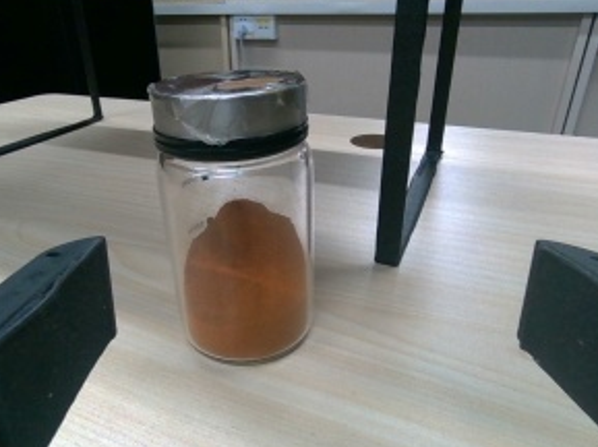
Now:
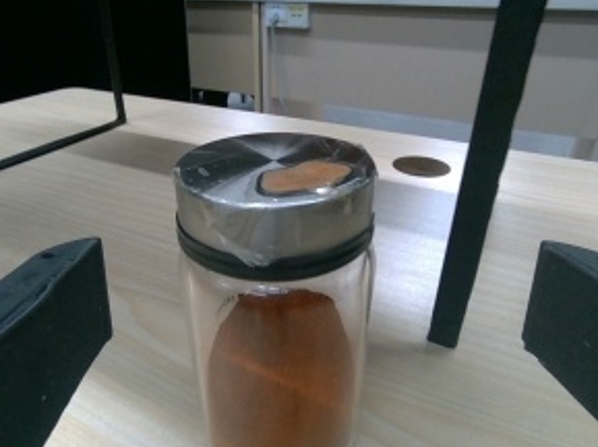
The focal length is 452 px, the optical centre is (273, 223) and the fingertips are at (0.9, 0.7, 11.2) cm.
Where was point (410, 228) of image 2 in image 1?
[363, 186]
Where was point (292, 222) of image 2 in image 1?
[239, 108]
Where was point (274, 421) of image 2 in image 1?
[240, 302]
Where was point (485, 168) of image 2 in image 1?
[403, 98]
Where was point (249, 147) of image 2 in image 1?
[208, 76]
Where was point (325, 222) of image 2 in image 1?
[265, 110]
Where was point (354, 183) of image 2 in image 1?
[287, 84]
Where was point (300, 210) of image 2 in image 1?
[245, 99]
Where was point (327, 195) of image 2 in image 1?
[265, 90]
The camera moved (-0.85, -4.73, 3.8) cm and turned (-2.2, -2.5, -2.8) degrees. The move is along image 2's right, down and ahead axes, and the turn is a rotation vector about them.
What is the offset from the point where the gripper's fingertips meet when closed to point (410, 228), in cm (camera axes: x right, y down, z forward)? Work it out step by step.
Same point in image 1: (363, 186)
Lens distortion: small
With the camera's turn undone = (363, 186) rotated by (2.2, 2.5, 2.8) degrees = (386, 173)
Shift in y = 173 - 228 = -55 px
Pixels from centre = 173 - 223 = -50 px
Depth = (focal length × move down - pixels from centre × move ahead) / shift = (452 × (-4.73) - (-50) × 3.8) / (-55) = (-2137.96 - (-190)) / (-55) = -1947.96 / (-55) = 35.4 cm
Right of the camera = (x - centre x) × depth / focal length = (410 - 273) × 35.4 / 452 = 10.7 cm
Down from the camera = (y - centre y) × depth / focal length = (228 - 223) × 35.4 / 452 = 0.4 cm
From the fingertips = (right, down, depth) - fingertips = (10.7, 0.4, 35.4) - (0.9, 0.7, 11.2) = (9.8, -0.3, 24.2) cm
Would the fingertips close on that exact spot? no
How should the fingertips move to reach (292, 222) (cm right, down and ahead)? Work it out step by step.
Same point in image 1: (239, 108)
Lens distortion: small
With the camera's turn undone = (239, 108) rotated by (2.2, 2.5, 2.8) degrees = (265, 89)
Shift in y = 89 - 222 = -133 px
Pixels from centre = 89 - 223 = -134 px
Depth = (focal length × move down - pixels from centre × move ahead) / shift = (452 × (-4.73) - (-134) × 3.8) / (-133) = (-2137.96 - (-509.2)) / (-133) = -1628.76 / (-133) = 12.2 cm
Right of the camera = (x - centre x) × depth / focal length = (292 - 273) × 12.2 / 452 = 0.5 cm
Down from the camera = (y - centre y) × depth / focal length = (222 - 223) × 12.2 / 452 = 0.0 cm
From the fingertips = (right, down, depth) - fingertips = (0.5, 0.0, 12.2) - (0.9, 0.7, 11.2) = (-0.4, -0.7, 1.0) cm
Would the fingertips close on that exact spot? maybe
